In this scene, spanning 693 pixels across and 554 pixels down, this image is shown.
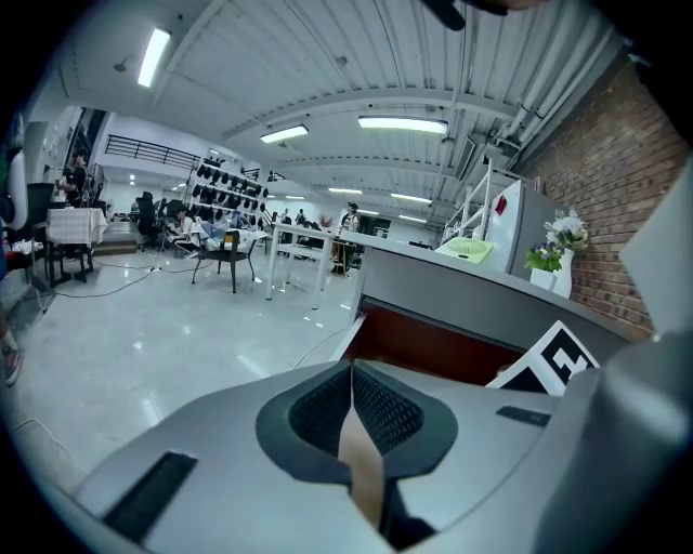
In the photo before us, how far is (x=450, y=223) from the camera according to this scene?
10.666ft

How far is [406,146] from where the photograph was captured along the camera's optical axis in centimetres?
252.2

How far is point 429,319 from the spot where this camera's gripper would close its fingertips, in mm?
172

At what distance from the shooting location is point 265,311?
1.40 metres

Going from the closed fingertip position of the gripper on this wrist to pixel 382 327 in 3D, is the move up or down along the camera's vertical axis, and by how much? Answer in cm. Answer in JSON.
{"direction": "down", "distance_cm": 3.4}

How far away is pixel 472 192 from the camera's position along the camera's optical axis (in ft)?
6.94

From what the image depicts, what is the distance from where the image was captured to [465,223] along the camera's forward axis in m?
2.03

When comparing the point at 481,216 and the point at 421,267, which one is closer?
the point at 421,267

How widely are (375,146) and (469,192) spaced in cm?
202.7

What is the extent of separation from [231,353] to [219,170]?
3.92m

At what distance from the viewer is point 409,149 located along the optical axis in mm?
2590

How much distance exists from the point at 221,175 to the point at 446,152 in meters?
4.59

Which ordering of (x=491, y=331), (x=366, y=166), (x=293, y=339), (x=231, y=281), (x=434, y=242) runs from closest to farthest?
(x=491, y=331), (x=293, y=339), (x=231, y=281), (x=366, y=166), (x=434, y=242)

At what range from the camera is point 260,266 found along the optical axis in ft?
8.99

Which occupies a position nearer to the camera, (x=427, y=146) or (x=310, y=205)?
(x=427, y=146)

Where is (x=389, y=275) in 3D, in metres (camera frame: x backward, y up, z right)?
(-0.248, 0.005, 0.061)

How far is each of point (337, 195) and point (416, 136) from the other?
2465 mm

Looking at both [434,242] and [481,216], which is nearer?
[481,216]

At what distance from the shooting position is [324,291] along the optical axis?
230.6cm

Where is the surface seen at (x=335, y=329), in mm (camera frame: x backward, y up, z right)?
(-1409, -452, -127)

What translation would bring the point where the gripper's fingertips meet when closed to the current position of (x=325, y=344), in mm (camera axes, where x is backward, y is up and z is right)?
(-1058, -442, -188)

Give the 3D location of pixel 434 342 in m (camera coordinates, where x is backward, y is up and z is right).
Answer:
(-0.245, -0.107, 0.142)

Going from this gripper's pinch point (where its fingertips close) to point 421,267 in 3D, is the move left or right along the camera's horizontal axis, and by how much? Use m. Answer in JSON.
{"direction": "right", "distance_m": 0.096}

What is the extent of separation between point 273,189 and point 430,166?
4373mm

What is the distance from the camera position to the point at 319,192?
13.555ft

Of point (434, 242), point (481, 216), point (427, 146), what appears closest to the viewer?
point (481, 216)

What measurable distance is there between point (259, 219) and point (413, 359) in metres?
4.82
